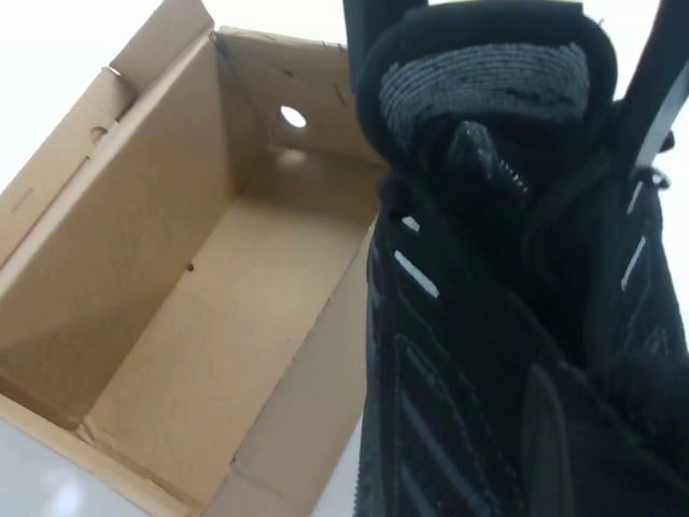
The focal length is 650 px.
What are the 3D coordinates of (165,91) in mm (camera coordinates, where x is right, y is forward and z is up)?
(-135, 507, 141)

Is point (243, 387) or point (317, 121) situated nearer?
point (243, 387)

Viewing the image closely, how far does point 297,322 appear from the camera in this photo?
49.8 centimetres

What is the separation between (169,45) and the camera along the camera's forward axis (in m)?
0.58

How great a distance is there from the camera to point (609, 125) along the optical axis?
136mm

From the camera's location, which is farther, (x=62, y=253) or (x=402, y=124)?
(x=62, y=253)

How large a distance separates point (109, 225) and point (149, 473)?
0.18 m

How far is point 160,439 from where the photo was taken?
478 mm

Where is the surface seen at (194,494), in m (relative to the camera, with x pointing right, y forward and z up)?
(-0.099, 0.446, -0.151)

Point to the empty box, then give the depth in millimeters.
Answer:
(215, 323), 520 millimeters

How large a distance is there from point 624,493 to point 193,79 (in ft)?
1.66

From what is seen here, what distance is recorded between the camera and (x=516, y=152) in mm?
140

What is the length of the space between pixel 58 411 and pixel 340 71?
12.77 inches

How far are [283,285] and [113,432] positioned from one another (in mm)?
168

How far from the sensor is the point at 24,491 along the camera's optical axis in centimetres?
49.5

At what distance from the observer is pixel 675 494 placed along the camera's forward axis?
81mm

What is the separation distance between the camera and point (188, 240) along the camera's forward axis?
552 millimetres

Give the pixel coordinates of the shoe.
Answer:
(451, 357)

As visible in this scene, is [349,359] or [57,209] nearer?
[349,359]
